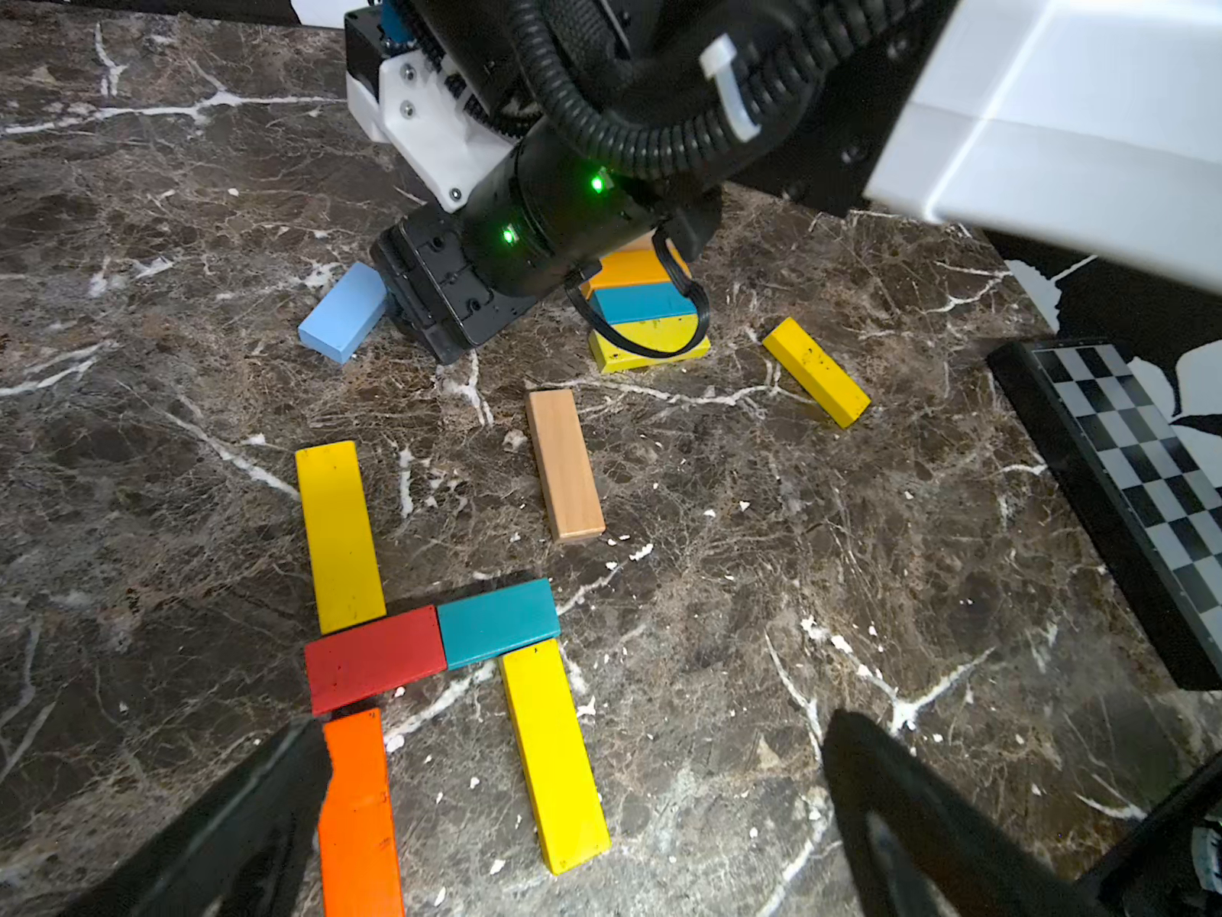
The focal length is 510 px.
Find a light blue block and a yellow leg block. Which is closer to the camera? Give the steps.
Light blue block: pixel (344, 316), depth ~ 31.0 cm
Yellow leg block: pixel (334, 507), depth ~ 26.4 cm
Depths: 26.4 < 31.0
Closer to the camera: yellow leg block
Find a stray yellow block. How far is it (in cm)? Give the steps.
Pixel: (543, 711)
Edge pixels: (523, 765), (585, 749)
Size in the image = sqrt((585 - 523)**2 + (765 - 749)**2) = 64 px
True size ~ 3.1 cm
Distance = focal length * true size / size in the image = 510 * 3.1 / 64 = 24.7 cm
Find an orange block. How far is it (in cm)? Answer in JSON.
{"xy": [354, 829], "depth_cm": 21.6}
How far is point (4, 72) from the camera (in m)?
0.330
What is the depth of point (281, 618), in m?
0.251
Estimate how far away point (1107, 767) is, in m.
0.347
